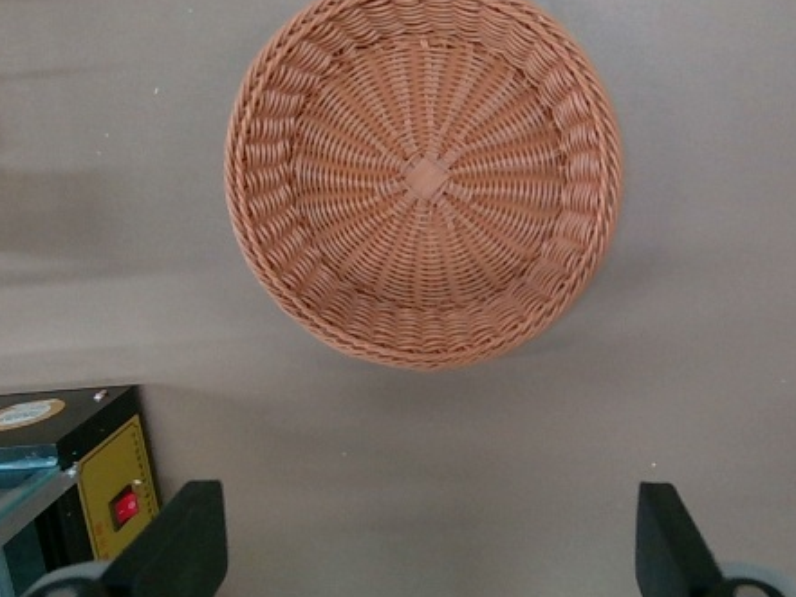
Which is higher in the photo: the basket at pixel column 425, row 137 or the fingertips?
the basket at pixel column 425, row 137
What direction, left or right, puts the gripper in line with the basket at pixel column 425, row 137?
left
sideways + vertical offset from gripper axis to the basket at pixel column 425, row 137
left: 3.6 centimeters and up: 8.9 centimeters
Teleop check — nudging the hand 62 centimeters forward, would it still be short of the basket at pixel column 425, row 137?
no
